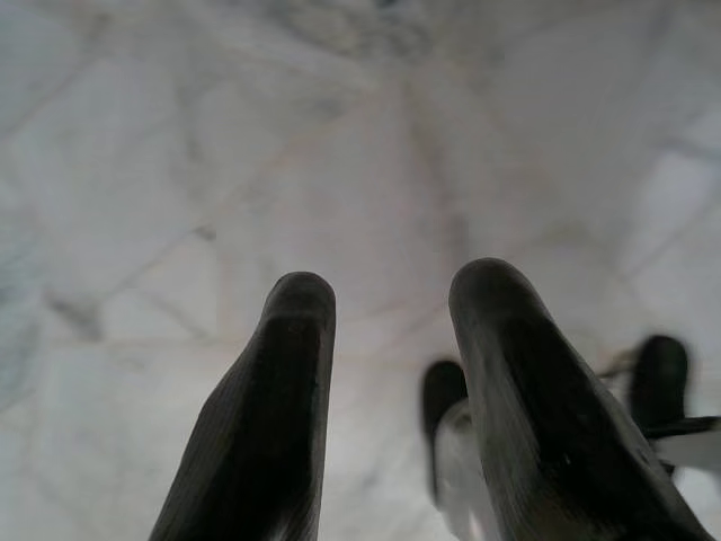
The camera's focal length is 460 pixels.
Say the depth of pixel (408, 63).
Options: 146 cm | 96 cm | 63 cm
63 cm
Need depth of pixel (371, 488) from the camera.
Options: 136 cm | 62 cm
62 cm
Need depth of pixel (177, 357) from the camera.
Options: 8 cm | 65 cm | 15 cm | 32 cm
65 cm
Checking: how far is pixel (498, 505) from my camera right now?
Options: 4 cm | 5 cm | 7 cm
7 cm
How far is pixel (59, 162) from me, looking through this camera?
Options: 79 cm | 51 cm
79 cm
Pixel (425, 503) nearer to the lens than pixel (74, 132)?
Options: No | Yes
Yes
Judging from the image, how far is pixel (177, 357) from pixel (425, 503)?
Options: 258 cm | 40 cm | 74 cm | 138 cm
40 cm
Measure how far pixel (74, 132) and pixel (371, 488) are from each other.
Options: 150 cm | 20 cm | 77 cm | 40 cm
77 cm
